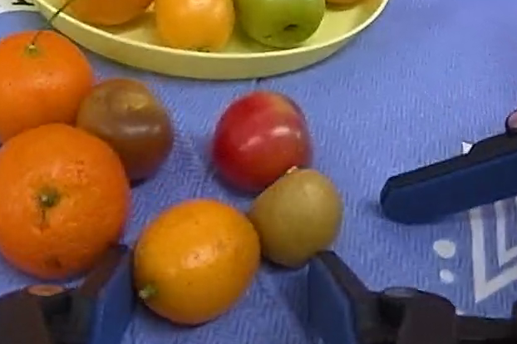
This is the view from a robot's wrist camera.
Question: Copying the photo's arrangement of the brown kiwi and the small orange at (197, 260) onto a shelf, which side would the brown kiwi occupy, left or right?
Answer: right

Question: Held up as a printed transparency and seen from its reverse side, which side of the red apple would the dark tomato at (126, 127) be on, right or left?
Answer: right

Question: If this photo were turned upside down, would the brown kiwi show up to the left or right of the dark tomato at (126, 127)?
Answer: left

